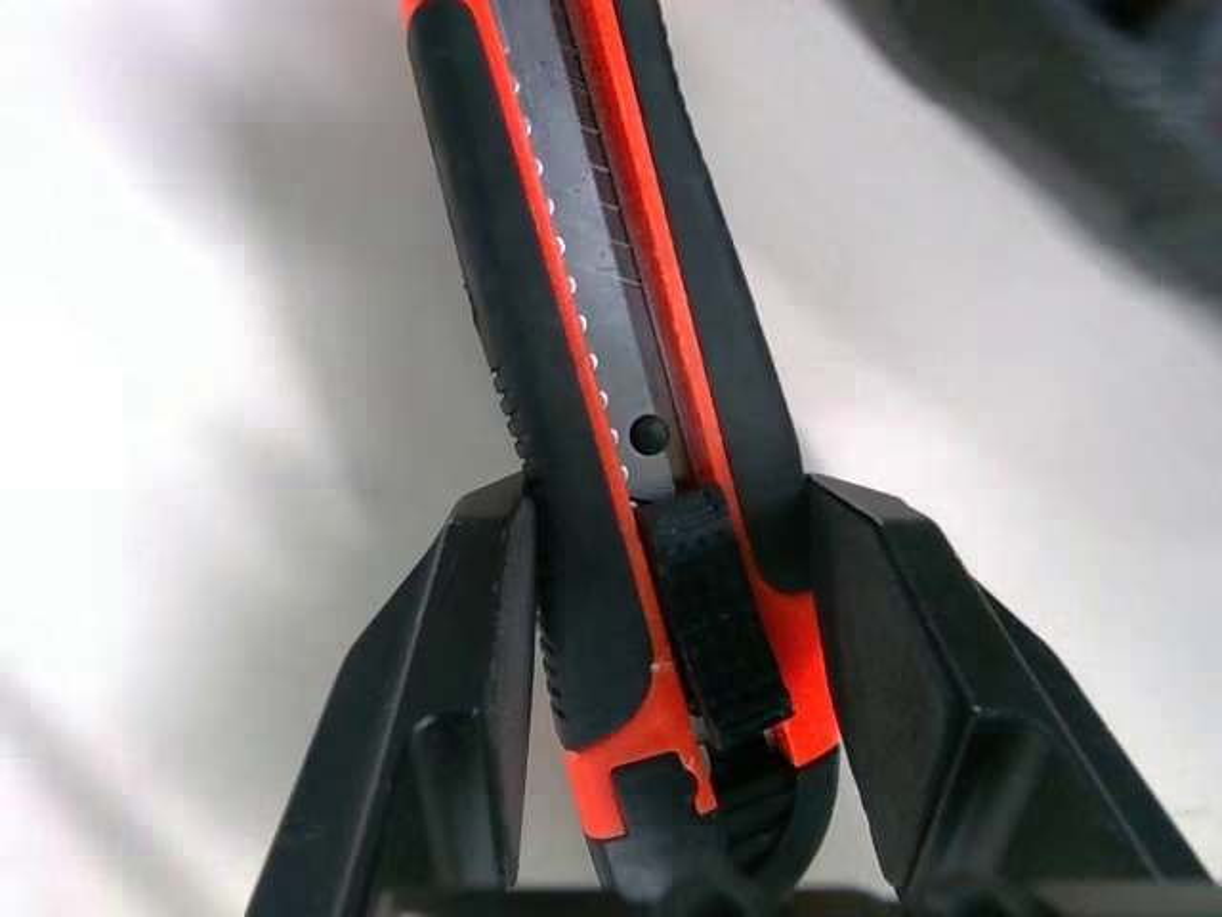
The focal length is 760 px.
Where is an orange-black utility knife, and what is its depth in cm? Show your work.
Pixel: (613, 306)
Opposite edges: (523, 459), (782, 403)
Apparent span = sqrt((782 - 523)^2 + (459 - 403)^2) = 265 px
Actual span ≈ 3.3 cm
Depth = focal length * actual span / apparent span = 760 * 3.3 / 265 = 9.5 cm
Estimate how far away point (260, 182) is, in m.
0.104
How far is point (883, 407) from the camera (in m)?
0.111
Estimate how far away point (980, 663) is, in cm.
6.4
